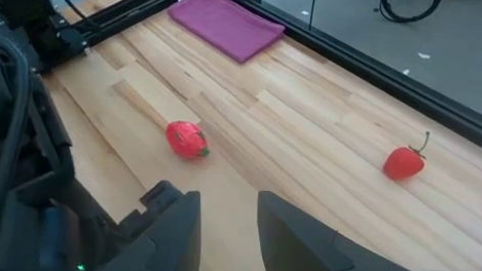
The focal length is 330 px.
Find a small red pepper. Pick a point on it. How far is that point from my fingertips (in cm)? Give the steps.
Where the fingertips would meet: pixel (234, 200), depth ~ 10.9 cm
Small red pepper: pixel (404, 163), depth ~ 42.3 cm
Forward = object depth - fingertip depth = 42.3 - 10.9 = 31.4 cm
Right of the fingertips ~ 24.8 cm
Down from the fingertips ~ 0.7 cm
Straight-line distance = sqrt(forward**2 + right**2 + down**2) = sqrt(31.4**2 + 24.8**2 + 0.7**2) = 40.0 cm
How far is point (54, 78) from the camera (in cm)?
62.4
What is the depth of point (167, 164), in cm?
48.5
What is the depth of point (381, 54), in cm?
181.3
